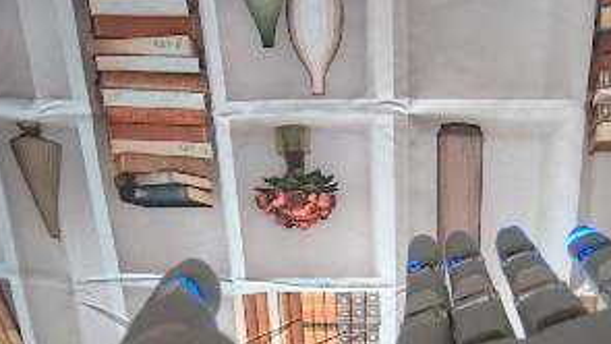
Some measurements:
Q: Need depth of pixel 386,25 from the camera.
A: 509 mm.
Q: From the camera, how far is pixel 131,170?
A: 589 mm.
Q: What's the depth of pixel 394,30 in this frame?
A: 508 mm.
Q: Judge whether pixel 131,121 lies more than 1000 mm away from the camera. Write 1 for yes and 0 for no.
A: 0
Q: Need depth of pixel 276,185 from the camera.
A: 556 mm.
